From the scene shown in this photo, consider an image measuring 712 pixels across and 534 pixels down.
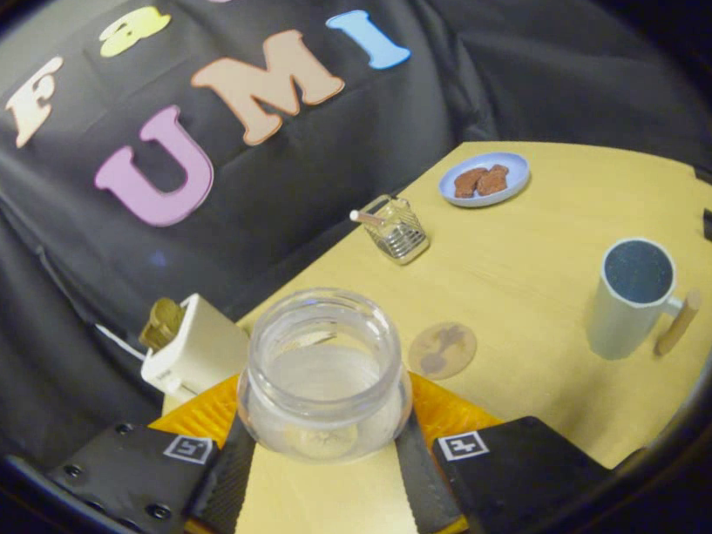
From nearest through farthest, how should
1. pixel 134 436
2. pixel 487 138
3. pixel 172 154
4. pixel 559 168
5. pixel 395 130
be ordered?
pixel 134 436 < pixel 559 168 < pixel 172 154 < pixel 395 130 < pixel 487 138

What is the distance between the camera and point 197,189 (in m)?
0.58

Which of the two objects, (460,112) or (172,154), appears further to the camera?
(460,112)

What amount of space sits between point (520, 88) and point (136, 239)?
1409 mm

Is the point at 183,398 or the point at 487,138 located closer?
the point at 183,398

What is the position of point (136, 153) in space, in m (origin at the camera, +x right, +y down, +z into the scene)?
(-0.515, -0.310, 0.477)

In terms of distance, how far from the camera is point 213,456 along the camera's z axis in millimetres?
61

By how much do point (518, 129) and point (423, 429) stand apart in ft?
4.30

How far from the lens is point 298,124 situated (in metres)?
0.62

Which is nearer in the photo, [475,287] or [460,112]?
[475,287]

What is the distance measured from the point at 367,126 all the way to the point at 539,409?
781mm

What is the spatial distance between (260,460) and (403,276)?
374mm

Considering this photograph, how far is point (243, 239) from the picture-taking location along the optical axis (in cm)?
66.8

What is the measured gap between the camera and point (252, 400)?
0.299 ft

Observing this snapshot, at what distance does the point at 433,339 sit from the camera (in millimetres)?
322

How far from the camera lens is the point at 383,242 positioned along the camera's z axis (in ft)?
1.48

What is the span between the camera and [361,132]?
68.9 cm

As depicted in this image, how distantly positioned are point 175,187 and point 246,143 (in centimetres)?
21.0

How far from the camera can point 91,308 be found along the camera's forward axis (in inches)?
20.53

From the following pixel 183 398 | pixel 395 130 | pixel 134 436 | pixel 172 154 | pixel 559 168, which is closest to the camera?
pixel 134 436

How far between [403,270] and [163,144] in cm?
62.6

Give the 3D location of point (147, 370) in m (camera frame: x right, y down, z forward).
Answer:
(-0.294, 0.175, 0.304)

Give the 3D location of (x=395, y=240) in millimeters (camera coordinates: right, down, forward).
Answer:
(62, -47, 444)
